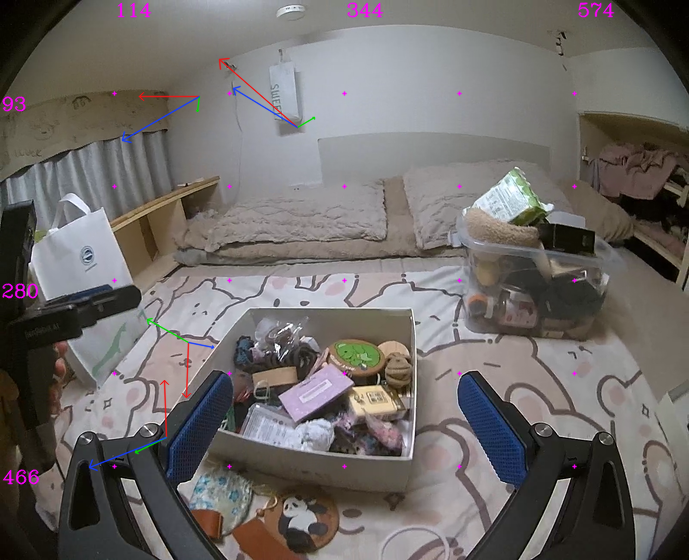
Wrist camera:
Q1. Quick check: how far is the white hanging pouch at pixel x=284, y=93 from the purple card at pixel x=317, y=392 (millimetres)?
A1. It comes to 1145 mm.

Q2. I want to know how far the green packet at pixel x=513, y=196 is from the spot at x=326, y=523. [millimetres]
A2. 587 mm or so.

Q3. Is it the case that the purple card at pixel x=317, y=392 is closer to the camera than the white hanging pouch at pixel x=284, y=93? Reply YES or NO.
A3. YES.

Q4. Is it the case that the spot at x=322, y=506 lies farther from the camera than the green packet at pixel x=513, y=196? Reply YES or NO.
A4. NO.

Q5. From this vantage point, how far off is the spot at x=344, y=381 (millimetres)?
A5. That's 342 mm.

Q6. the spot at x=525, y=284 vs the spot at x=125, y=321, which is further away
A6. The spot at x=125, y=321 sits farther back.

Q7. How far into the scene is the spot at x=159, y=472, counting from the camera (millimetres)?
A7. It's 45 mm away.

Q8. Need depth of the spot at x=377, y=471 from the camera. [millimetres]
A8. Approximately 228 mm.

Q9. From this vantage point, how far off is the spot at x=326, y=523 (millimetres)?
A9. Roughly 234 mm.

